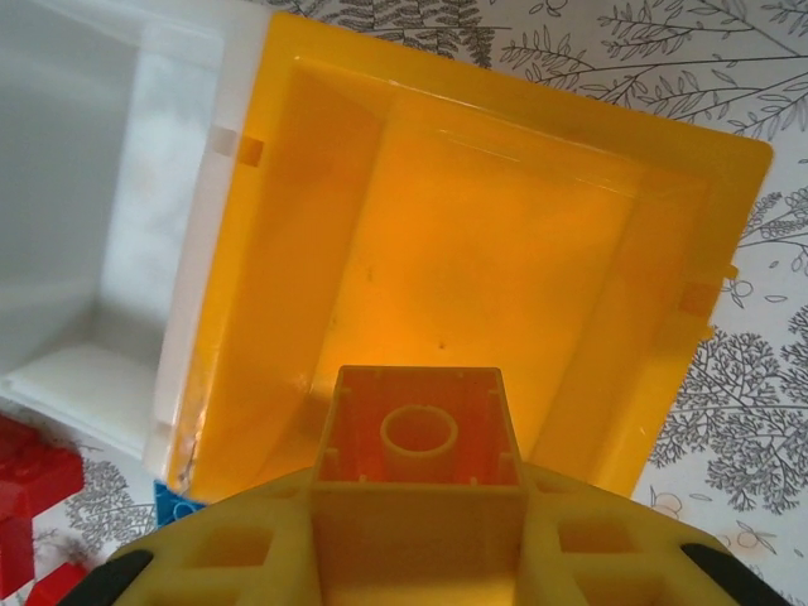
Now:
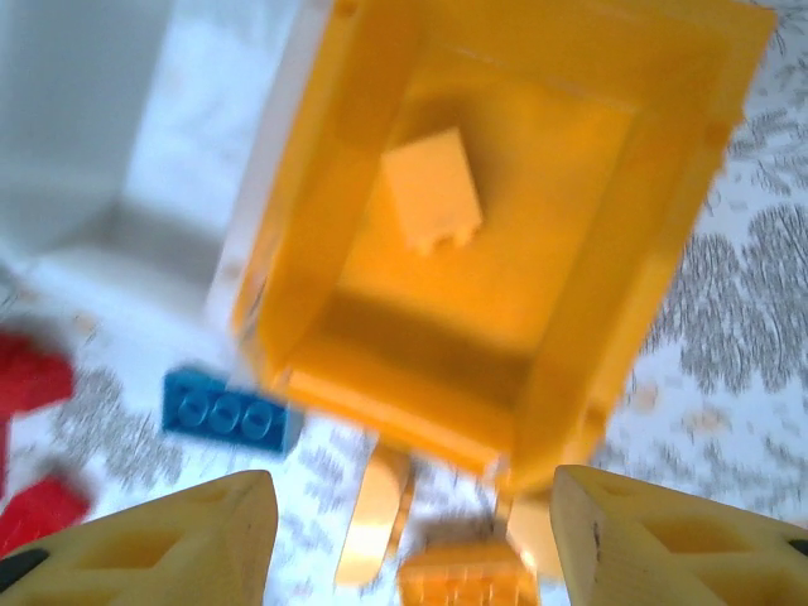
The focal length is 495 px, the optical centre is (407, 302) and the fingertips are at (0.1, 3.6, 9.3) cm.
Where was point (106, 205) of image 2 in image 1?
[82, 308]
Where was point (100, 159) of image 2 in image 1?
[68, 269]
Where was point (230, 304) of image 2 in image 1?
[165, 462]
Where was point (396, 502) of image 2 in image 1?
out of view
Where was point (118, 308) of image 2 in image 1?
[89, 424]
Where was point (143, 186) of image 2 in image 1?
[118, 284]
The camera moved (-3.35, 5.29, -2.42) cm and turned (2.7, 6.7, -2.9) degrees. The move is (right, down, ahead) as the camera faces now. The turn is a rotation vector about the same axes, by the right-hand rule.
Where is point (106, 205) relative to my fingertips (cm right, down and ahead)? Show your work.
In image 1: (82, 308)
Lens distortion: small
Without the rotation = (82, 308) rotated by (-2.7, -6.7, 2.9) degrees = (-9, 313)
Disparity in x = -9 − 106 = -115 px
Pixels from centre = -9 − 407 = -416 px
Depth = (focal length × move right − pixels from centre × move ahead) / disparity = (495 × (-3.35) − (-416) × (-2.42)) / (-115) = (-1658.25 − 1006.72) / (-115) = -2664.97 / (-115) = 23.2 cm
Right of the camera ≈ -14.3 cm
Down from the camera ≈ -4.6 cm
Offset = (right, down, depth) − fingertips = (-14.3, -4.6, 23.2) − (0.1, 3.6, 9.3) = (-14.4, -8.2, 13.9) cm
Would the fingertips close on that exact spot? no
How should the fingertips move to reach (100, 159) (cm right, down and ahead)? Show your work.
In image 1: (68, 269)
Lens distortion: small
Without the rotation = (68, 269) rotated by (-2.7, -6.7, 2.9) degrees = (-22, 270)
Disparity in x = -22 − 100 = -122 px
Pixels from centre = -22 − 407 = -429 px
Depth = (focal length × move right − pixels from centre × move ahead) / disparity = (495 × (-3.35) − (-429) × (-2.42)) / (-122) = (-1658.25 − 1038.18) / (-122) = -2696.43 / (-122) = 22.1 cm
Right of the camera ≈ -13.9 cm
Down from the camera ≈ -6.5 cm
Offset = (right, down, depth) − fingertips = (-13.9, -6.5, 22.1) − (0.1, 3.6, 9.3) = (-14.0, -10.1, 12.8) cm
Would the fingertips close on that exact spot? no
